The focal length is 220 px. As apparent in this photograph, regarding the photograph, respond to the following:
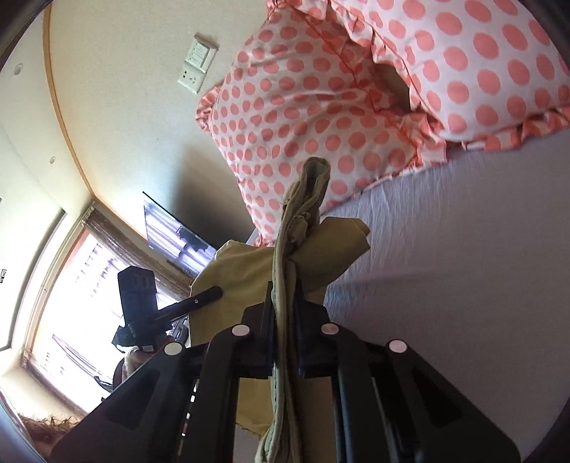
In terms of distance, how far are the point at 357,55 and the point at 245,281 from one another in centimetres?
38.0

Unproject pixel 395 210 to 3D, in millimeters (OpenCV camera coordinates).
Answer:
(138, -26, 251)

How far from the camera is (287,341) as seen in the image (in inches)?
3.35

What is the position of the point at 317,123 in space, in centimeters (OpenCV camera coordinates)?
(5.5, -18.5, 34.0)

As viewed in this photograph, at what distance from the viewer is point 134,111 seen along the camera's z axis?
0.647 m

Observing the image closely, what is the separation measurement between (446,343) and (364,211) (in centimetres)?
22.3

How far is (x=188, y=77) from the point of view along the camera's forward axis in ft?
1.486

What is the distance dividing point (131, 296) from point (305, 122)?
388 millimetres

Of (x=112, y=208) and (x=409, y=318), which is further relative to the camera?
(x=112, y=208)

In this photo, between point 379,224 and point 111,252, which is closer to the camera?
point 379,224

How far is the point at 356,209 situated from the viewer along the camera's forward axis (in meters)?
0.325

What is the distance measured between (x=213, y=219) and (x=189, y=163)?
0.387m

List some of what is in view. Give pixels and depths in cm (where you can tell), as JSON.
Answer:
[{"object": "pants", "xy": [285, 270]}, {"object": "bedsheet", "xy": [463, 267], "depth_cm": 13.6}]

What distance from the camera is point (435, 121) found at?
217 mm

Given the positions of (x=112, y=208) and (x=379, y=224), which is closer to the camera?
(x=379, y=224)

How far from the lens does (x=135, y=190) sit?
133.1 centimetres

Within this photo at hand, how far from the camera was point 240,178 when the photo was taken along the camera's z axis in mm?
526

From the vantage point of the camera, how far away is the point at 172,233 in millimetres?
1083
